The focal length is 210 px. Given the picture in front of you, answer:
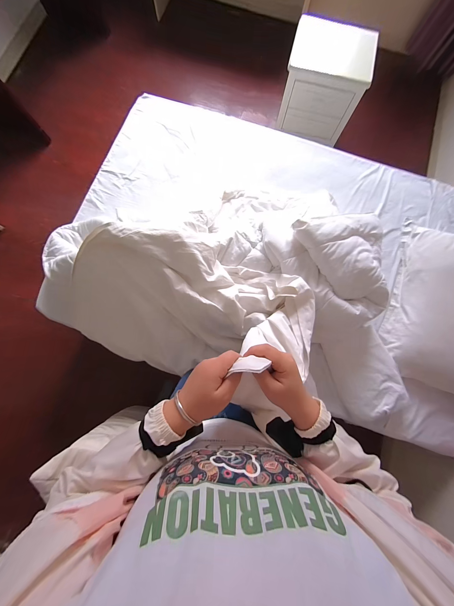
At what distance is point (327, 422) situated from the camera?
1.056ft

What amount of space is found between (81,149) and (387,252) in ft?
6.436

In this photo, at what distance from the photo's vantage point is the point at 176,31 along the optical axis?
5.164ft

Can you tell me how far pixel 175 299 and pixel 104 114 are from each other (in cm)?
153.3

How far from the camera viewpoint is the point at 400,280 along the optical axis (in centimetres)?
95.7

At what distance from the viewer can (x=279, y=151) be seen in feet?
3.657

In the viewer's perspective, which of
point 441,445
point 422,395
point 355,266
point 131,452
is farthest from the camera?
point 422,395

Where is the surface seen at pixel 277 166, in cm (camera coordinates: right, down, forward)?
(25.9, -69.5, 109.1)

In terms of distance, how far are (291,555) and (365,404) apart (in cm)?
84.6

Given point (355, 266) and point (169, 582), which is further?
point (355, 266)

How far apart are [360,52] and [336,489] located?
1836 mm

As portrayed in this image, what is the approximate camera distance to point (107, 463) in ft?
0.929

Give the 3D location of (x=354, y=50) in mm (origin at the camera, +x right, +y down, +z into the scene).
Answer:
(663, -1315, 1114)

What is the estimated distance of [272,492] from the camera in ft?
0.743

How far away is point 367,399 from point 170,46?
101.89 inches

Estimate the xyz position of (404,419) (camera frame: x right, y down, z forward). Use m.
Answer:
(0.703, 0.458, 0.846)

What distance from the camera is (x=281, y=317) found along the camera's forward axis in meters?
0.734

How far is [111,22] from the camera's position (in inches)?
55.19

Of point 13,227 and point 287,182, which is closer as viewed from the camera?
point 287,182

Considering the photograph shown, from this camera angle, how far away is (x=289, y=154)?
1111mm

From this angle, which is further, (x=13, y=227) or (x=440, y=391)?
(x=13, y=227)

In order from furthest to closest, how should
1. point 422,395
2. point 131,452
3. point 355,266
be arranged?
point 422,395 > point 355,266 > point 131,452

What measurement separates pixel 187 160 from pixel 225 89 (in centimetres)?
119.3
